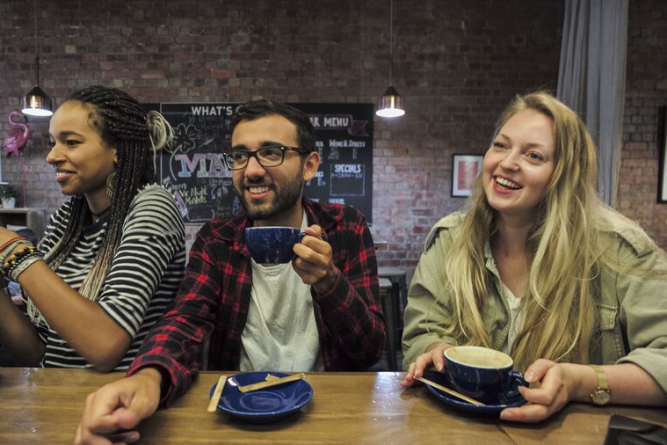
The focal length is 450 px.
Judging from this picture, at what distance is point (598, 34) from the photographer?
3.35m

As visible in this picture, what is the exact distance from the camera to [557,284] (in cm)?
124

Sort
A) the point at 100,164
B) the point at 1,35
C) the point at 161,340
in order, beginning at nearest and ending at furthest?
the point at 161,340 → the point at 100,164 → the point at 1,35

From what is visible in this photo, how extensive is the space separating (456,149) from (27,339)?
426 centimetres

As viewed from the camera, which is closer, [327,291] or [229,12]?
[327,291]

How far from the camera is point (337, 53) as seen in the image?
182 inches

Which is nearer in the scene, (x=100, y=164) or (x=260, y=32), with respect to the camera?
(x=100, y=164)

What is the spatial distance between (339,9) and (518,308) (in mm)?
4099

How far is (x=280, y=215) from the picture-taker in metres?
1.50

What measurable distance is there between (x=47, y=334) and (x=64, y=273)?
7.8 inches

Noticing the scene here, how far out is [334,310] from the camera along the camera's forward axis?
4.00 feet

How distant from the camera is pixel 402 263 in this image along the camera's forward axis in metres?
4.79

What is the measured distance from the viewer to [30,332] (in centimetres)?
130

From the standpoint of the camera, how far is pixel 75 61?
14.3ft

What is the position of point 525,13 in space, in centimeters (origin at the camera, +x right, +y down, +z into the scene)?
(196, -214, 476)

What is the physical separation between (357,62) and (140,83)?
225cm

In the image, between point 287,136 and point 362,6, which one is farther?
point 362,6

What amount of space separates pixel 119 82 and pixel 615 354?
15.5 ft

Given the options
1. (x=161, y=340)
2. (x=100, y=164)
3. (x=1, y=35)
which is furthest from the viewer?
(x=1, y=35)

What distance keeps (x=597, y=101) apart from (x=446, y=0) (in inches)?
81.3

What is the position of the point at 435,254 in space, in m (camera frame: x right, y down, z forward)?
(0.31, 0.10, 1.44)

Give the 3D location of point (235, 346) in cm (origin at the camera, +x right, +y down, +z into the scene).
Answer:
(-32, 40, 143)

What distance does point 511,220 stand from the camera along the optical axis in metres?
1.39
